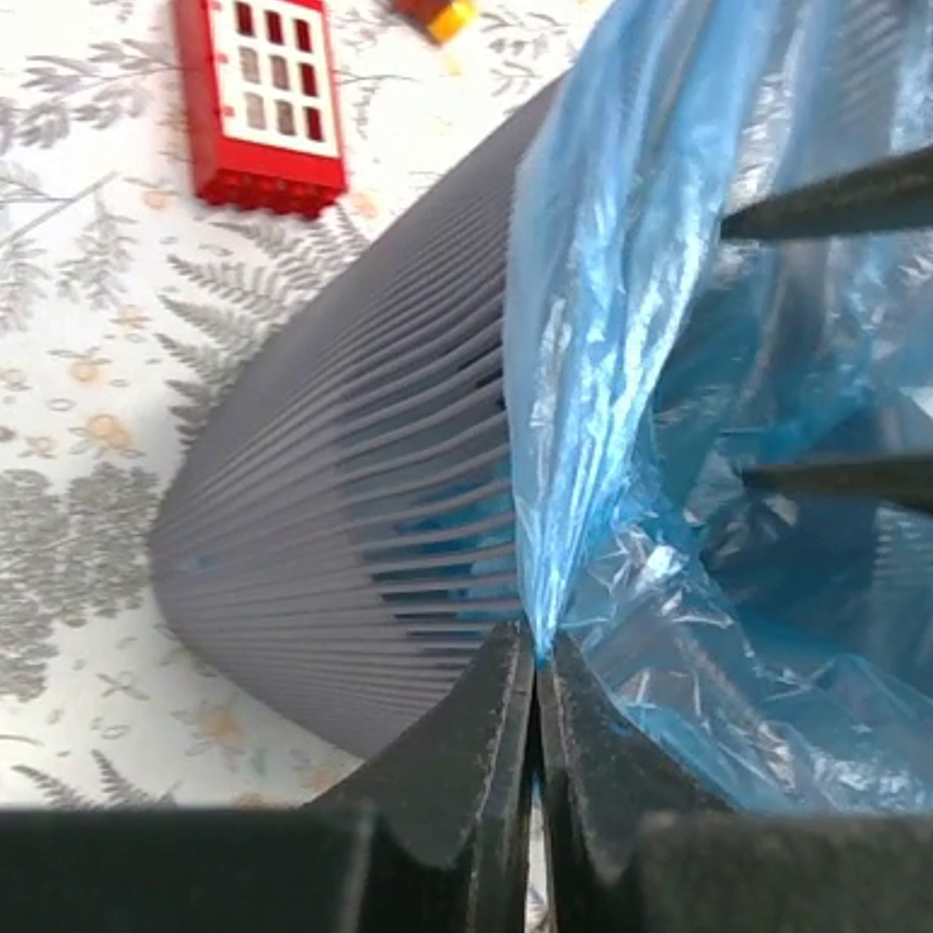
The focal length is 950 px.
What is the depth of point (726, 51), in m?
0.193
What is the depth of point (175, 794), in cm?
39.1
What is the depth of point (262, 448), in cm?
29.0
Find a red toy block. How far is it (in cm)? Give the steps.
Location: (259, 88)
Edge pixels: (185, 98), (334, 81)
Size in the image = √((334 - 185)² + (98 - 81)²) = 150 px
Actual size ≈ 6.9 cm
Distance from the camera = focal length · actual size / size in the image = 950 · 6.9 / 150 = 43.7 cm
